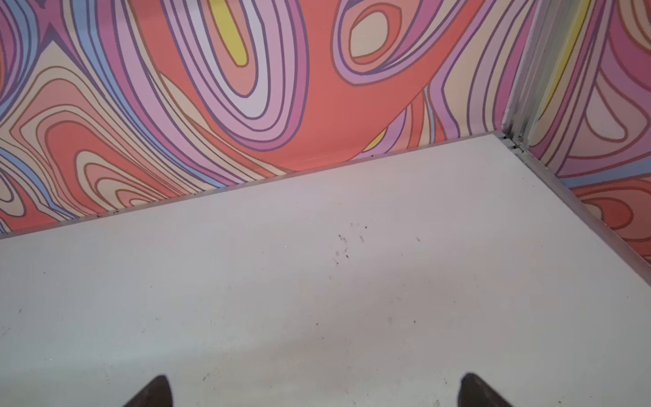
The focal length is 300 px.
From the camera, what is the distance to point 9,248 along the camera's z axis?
1.638 feet

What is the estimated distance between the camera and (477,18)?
472 mm

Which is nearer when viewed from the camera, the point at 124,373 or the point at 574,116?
the point at 124,373

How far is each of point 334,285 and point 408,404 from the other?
0.466ft

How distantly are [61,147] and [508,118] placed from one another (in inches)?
30.56

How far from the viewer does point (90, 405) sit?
0.993ft

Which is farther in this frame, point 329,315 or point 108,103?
point 108,103

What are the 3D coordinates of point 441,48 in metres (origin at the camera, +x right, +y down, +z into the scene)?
(0.178, -0.224, 0.490)

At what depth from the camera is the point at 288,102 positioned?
503mm

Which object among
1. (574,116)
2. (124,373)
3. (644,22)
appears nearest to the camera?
(124,373)

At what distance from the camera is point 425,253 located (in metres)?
0.393

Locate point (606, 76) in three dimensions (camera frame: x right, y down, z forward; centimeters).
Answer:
(36.3, -15.2, 42.1)

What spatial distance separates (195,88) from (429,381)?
1.574 ft

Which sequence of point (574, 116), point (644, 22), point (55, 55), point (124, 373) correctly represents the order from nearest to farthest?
point (124, 373)
point (644, 22)
point (55, 55)
point (574, 116)

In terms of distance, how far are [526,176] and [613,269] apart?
16.1 cm

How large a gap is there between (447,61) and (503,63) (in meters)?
0.097

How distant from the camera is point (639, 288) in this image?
0.332 metres

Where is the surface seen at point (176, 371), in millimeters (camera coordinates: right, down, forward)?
(-165, 174, 319)

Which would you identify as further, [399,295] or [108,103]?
[108,103]

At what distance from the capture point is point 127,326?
1.199ft

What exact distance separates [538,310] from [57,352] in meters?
0.561

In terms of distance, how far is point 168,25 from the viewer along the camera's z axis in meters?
0.417

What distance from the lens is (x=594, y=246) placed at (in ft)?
1.223
